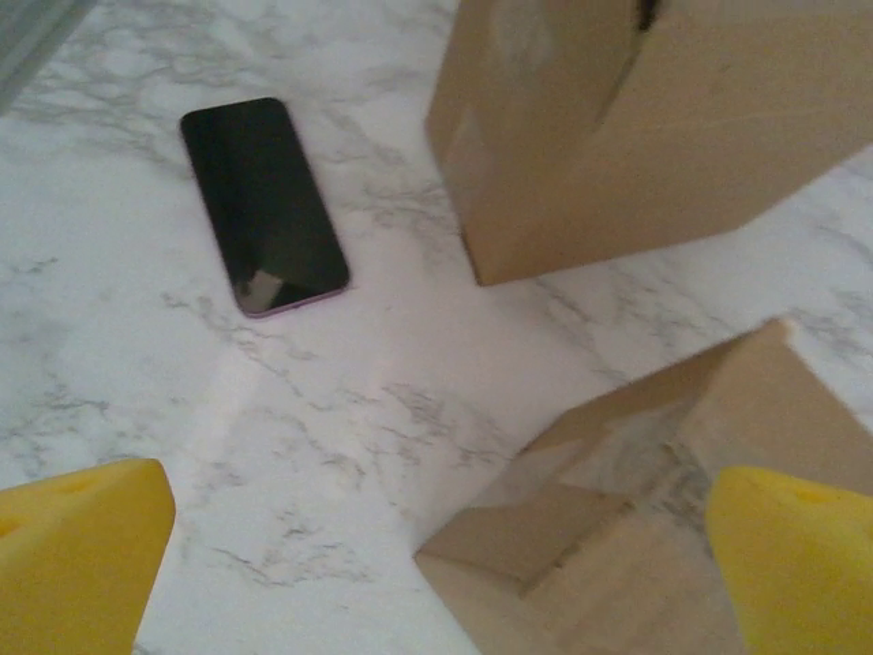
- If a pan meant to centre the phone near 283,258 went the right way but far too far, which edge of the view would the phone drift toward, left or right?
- right
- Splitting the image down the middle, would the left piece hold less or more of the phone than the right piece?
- more
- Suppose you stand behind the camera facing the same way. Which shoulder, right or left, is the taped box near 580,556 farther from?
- left
